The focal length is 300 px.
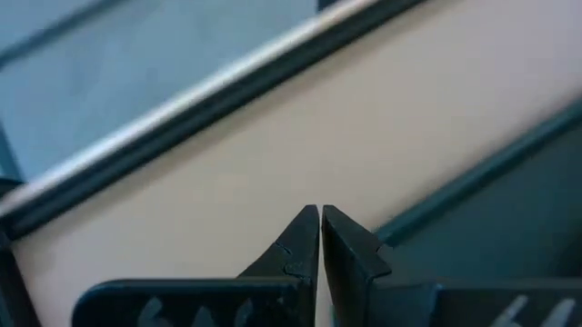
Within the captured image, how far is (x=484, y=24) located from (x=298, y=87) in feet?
0.651

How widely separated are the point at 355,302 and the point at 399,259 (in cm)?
1.5

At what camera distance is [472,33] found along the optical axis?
0.291 m

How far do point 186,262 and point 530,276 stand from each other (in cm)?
28.9

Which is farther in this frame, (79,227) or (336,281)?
(79,227)

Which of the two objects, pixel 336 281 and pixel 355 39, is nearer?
pixel 336 281

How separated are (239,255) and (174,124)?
138mm

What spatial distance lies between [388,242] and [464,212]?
0.074m

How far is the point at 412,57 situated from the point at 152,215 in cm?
29.0

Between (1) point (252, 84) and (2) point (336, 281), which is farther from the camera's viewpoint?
(1) point (252, 84)

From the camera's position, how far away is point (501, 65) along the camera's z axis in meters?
0.282

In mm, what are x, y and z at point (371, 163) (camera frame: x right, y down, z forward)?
(71, -3, 268)

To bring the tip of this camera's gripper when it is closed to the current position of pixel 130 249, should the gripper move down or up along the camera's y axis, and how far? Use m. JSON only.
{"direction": "down", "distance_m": 0.055}

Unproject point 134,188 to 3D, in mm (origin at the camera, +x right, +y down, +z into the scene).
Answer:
(-150, 20, 275)

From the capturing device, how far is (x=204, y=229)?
0.863 ft

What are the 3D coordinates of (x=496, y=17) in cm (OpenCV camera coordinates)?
(20.4, -15.0, 29.4)

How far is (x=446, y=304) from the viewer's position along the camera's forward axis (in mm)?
36

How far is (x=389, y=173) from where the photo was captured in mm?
265

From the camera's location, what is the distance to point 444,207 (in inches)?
9.95

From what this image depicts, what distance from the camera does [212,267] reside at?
0.255m

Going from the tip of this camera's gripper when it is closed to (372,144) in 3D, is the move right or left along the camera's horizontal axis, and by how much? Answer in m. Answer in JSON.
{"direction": "right", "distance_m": 0.063}

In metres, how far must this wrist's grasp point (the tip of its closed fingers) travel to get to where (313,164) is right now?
0.164

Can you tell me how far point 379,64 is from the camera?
287 millimetres

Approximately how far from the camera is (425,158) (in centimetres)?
26.6

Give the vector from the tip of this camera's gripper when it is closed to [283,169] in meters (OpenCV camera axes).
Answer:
(-0.020, -0.017, 0.163)
